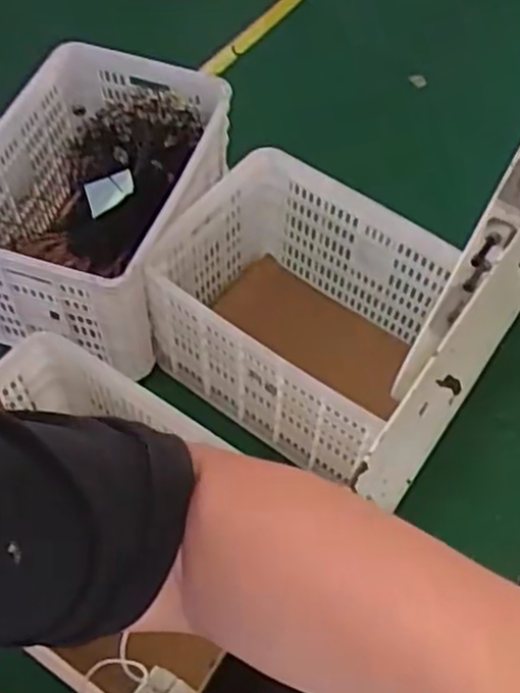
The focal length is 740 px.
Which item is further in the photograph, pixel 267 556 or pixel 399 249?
pixel 399 249

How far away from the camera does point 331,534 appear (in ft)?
0.890

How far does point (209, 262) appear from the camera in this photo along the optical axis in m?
1.285

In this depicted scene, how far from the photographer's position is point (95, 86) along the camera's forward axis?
130.0 centimetres

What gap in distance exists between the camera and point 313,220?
127.8cm

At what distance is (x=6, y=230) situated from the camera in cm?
126.6

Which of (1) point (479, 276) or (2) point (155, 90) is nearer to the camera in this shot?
(1) point (479, 276)

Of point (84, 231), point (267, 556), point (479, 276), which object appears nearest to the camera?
point (267, 556)

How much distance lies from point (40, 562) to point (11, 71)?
3.222ft

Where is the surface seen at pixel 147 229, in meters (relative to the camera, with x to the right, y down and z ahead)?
(-0.181, -0.187, 1.214)

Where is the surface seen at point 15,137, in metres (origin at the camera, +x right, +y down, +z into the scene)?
(-0.392, -0.336, 1.225)

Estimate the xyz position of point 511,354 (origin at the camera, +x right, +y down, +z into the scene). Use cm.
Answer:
(21.2, 0.7, 62.7)

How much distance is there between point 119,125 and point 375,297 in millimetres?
527

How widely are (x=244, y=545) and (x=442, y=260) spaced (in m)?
0.994

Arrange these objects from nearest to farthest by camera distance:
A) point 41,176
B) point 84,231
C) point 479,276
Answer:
point 479,276, point 84,231, point 41,176

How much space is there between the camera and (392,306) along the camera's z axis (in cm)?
134.3

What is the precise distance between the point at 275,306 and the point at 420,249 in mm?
320

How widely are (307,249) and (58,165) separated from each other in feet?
1.525

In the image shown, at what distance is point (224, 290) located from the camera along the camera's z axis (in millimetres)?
1376

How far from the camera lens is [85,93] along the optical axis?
1300 millimetres

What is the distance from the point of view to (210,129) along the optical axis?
4.218 feet

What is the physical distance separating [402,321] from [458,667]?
116.1cm

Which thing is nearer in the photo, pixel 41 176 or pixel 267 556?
pixel 267 556
